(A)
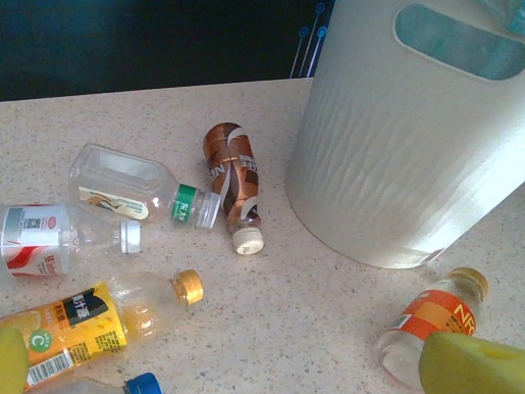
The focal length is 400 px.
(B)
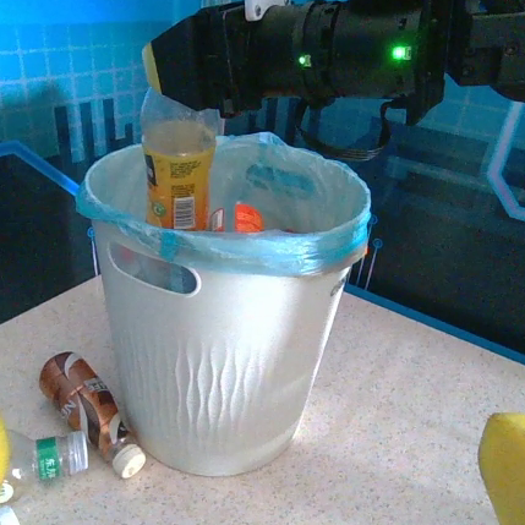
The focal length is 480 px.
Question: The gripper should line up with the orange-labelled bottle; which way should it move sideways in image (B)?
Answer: left

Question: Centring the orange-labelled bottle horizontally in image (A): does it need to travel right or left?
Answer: left

